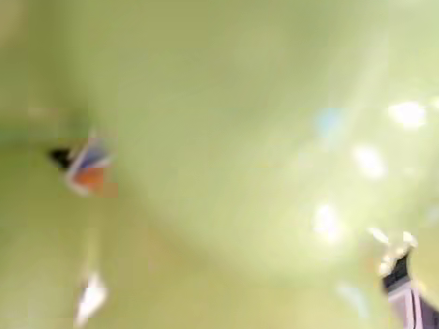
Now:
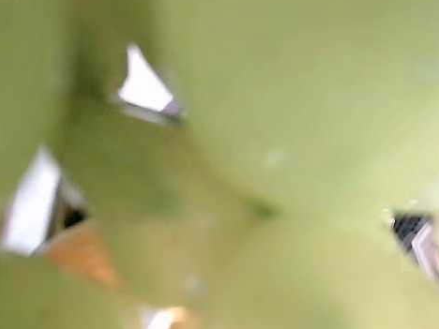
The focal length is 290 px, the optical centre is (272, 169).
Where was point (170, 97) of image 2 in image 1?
moved
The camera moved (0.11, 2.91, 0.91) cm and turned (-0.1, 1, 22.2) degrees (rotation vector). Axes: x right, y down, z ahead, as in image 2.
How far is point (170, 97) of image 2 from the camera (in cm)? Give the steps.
Match in image 1: it moved, so can't triangulate
Depth by eye ≈ 8.4 cm
